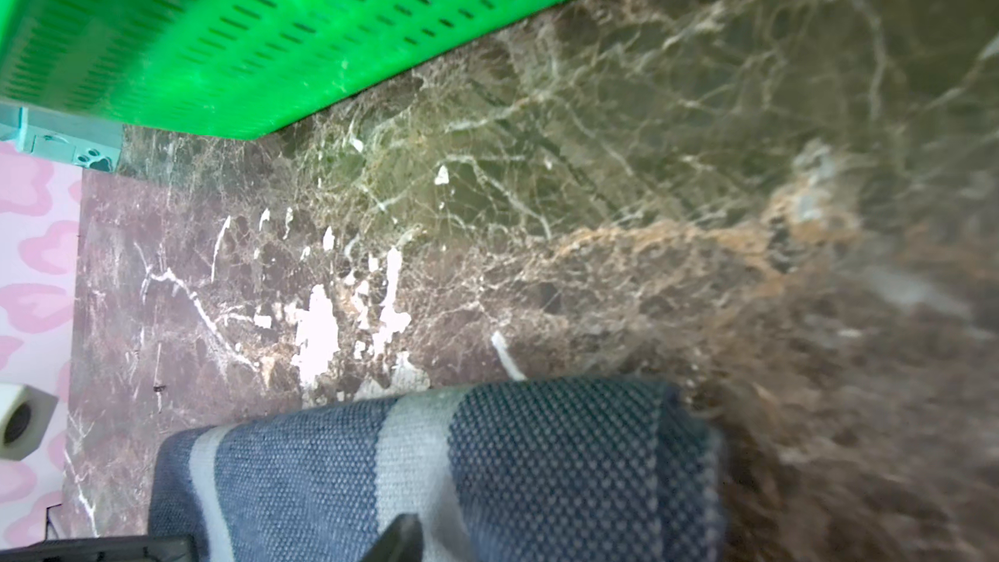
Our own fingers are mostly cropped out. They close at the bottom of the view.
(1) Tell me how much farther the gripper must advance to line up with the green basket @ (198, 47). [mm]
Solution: 67 millimeters
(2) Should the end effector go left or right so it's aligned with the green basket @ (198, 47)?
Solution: left
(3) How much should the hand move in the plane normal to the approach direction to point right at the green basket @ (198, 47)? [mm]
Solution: left 96 millimeters / up 101 millimeters
